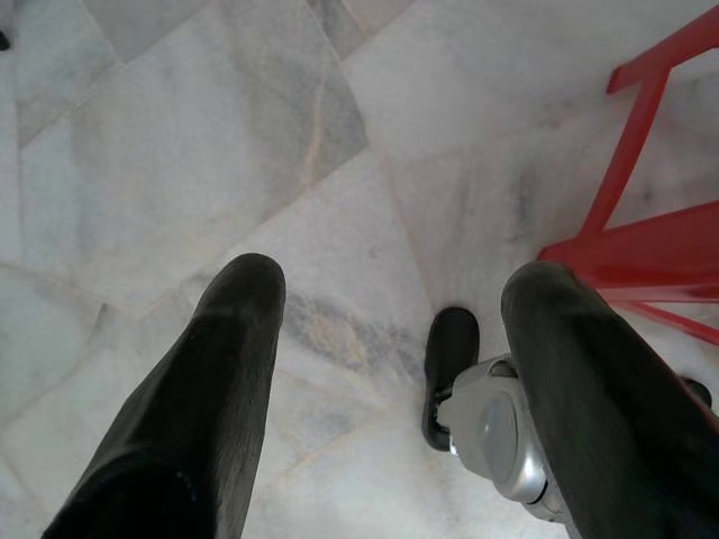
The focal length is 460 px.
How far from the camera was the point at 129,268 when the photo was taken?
68.7cm

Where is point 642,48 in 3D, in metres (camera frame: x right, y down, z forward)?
(0.386, -0.301, 0.616)

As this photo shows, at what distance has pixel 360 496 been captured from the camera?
0.64 metres

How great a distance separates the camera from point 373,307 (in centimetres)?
64.6

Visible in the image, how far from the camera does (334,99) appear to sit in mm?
656

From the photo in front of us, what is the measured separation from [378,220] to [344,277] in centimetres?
9.5

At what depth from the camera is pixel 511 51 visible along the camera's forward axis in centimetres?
63.4

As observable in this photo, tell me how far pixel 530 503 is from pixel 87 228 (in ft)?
2.33

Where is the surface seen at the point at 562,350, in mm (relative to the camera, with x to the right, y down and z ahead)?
(34, 14, 76)

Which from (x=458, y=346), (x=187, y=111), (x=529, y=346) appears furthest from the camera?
(x=187, y=111)

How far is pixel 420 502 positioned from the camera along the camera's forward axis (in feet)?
2.08

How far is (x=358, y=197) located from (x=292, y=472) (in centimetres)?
41.1

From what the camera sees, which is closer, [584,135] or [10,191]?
[584,135]

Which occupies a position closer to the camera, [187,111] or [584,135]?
[584,135]

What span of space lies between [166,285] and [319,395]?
0.928 feet

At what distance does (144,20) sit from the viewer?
691mm

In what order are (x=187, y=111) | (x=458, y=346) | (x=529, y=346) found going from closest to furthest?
(x=529, y=346), (x=458, y=346), (x=187, y=111)

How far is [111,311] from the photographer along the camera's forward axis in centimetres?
68.9

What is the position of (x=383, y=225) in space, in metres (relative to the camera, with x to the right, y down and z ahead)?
(0.031, -0.061, 0.646)

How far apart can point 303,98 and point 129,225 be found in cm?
32.7

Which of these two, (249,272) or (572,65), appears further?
(572,65)

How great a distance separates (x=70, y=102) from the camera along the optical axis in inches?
27.72
